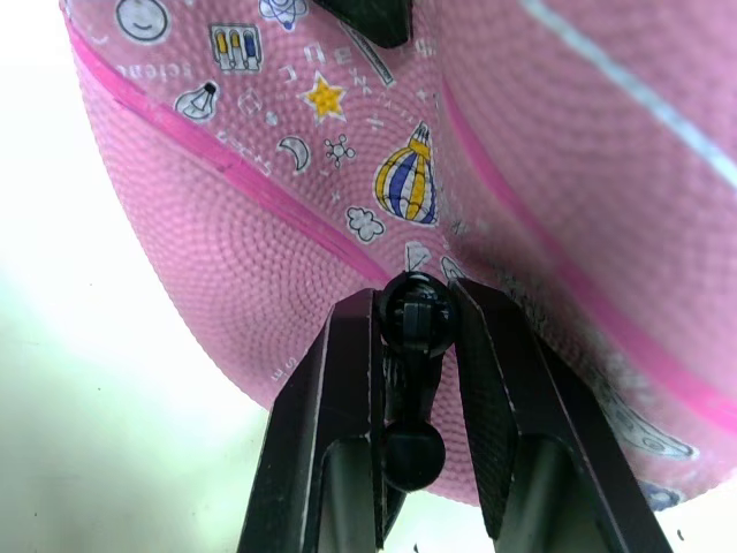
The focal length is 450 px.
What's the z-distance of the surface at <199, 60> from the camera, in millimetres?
about 78 mm
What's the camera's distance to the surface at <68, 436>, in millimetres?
about 126 mm
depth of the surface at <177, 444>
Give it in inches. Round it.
about 5 in
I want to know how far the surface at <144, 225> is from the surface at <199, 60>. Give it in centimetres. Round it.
about 3 cm
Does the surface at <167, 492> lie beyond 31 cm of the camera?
nope
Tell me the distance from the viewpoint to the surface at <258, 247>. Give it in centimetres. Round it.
about 9 cm
